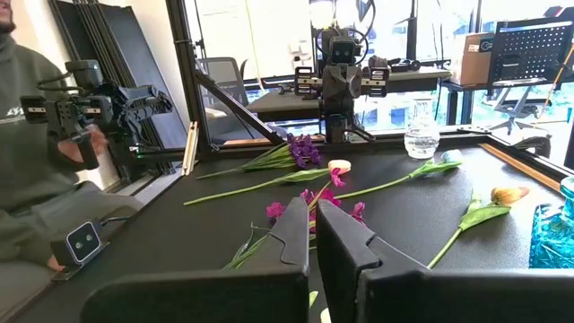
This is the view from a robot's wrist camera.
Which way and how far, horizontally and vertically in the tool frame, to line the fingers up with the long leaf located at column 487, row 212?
Move the gripper 0.264m right and 0.155m down.

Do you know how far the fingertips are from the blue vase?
Around 0.230m to the blue vase.

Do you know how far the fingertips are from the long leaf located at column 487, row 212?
Around 0.402m to the long leaf located at column 487, row 212.

